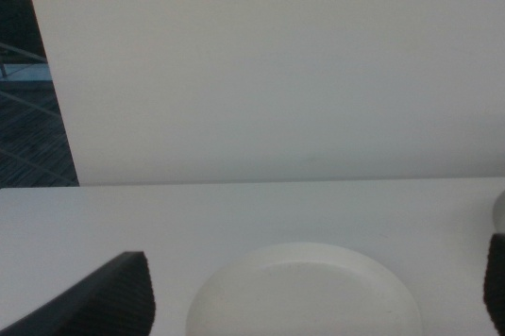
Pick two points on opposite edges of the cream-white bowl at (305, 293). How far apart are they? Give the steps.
Real size ~ 19.2 cm
Opposite edges: (199, 291), (409, 291)
Size in pixels = 409 - 199 = 210 px
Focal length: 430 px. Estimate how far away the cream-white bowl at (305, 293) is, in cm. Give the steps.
Distance from the camera = focal length * real size / size in pixels = 430 * 19.2 / 210 = 39.3 cm
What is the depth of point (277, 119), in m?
0.619
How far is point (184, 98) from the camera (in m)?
0.595
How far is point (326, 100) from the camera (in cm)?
61.2
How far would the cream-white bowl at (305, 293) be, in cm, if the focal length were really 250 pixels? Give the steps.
Distance from the camera = focal length * real size / size in pixels = 250 * 19.2 / 210 = 22.9 cm
